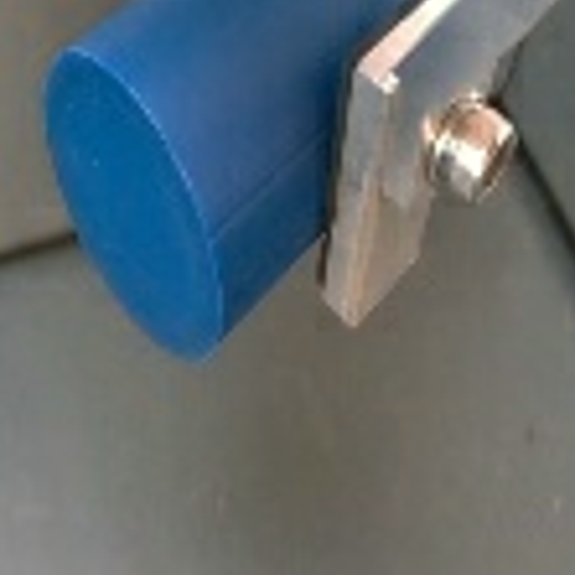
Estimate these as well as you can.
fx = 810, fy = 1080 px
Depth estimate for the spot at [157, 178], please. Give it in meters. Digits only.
0.114
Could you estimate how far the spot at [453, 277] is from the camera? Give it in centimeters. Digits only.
29.7
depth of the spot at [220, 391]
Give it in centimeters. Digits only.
26.6
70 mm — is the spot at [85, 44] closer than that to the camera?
No
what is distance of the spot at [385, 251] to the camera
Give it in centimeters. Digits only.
12.9
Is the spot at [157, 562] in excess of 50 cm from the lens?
No
